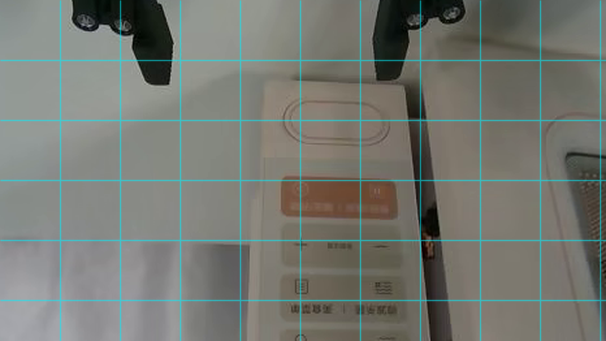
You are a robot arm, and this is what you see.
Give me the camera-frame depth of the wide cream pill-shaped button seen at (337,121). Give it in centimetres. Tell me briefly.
About 27.8 centimetres from the camera.

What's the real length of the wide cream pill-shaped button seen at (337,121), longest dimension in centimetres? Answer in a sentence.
I'd put the wide cream pill-shaped button seen at (337,121) at 5.7 centimetres.

